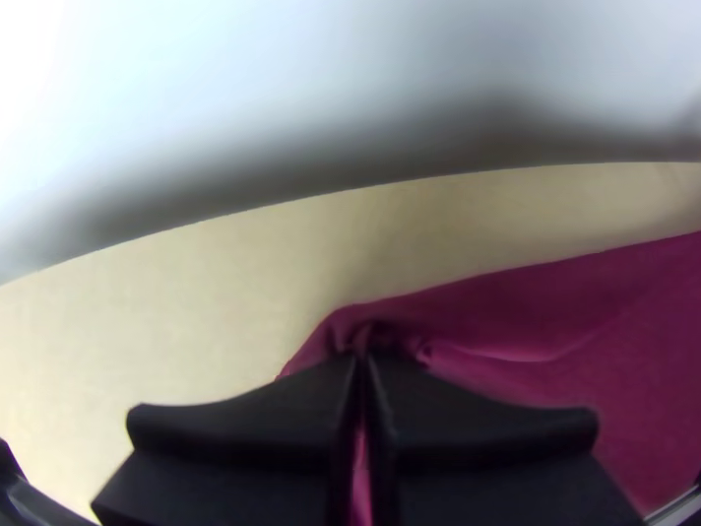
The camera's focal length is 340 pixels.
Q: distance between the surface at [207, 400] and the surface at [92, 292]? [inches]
3.4 inches.
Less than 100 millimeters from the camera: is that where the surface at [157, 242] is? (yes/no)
No.
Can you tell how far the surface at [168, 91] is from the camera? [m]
0.186 meters.
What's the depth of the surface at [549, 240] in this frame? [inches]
6.2 inches.
